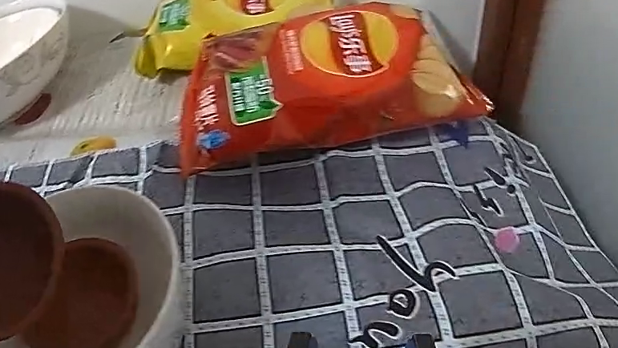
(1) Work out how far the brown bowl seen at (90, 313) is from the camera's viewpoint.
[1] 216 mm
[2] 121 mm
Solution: 1
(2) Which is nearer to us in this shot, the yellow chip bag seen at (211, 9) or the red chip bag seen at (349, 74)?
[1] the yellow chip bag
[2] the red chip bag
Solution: 2
